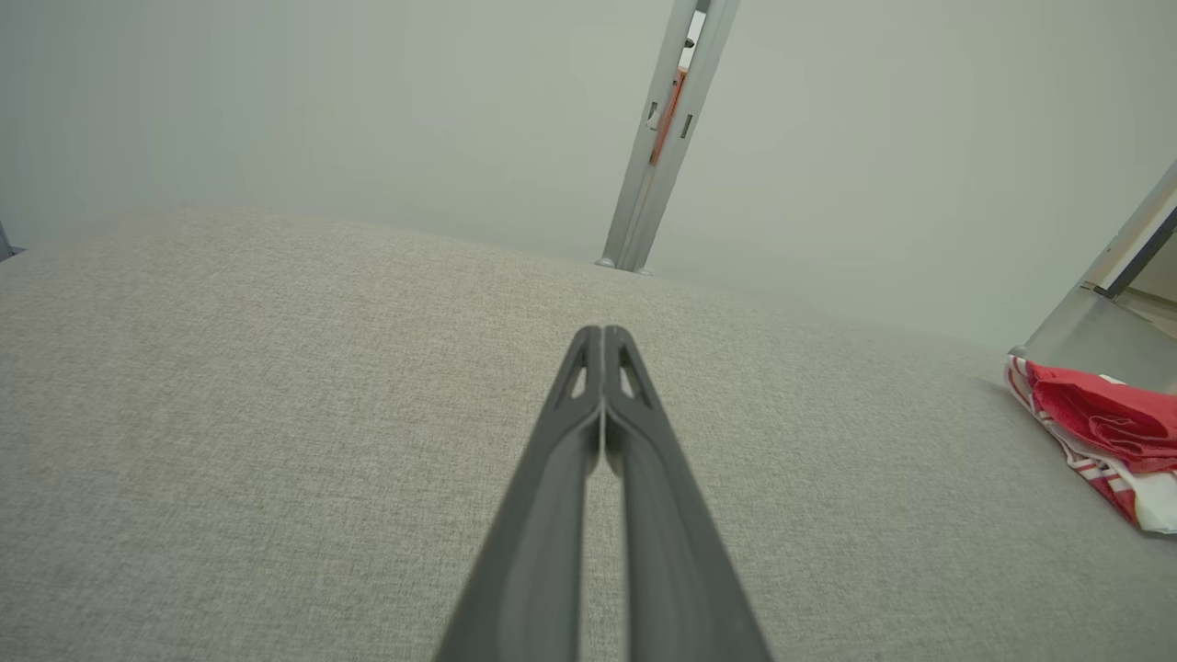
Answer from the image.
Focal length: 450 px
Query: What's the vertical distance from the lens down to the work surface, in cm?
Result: The lens's height over the work surface is 19.8 centimeters.
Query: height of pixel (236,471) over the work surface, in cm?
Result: Pixel (236,471) is 0.0 centimeters above the work surface.
